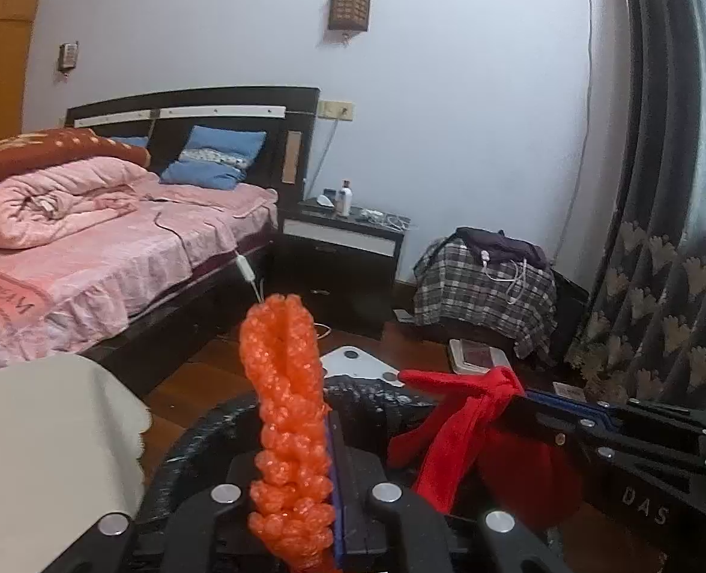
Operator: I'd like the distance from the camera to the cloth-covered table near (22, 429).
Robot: 0.22 metres, roughly.
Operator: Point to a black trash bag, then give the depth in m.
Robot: (196, 447), 0.25 metres
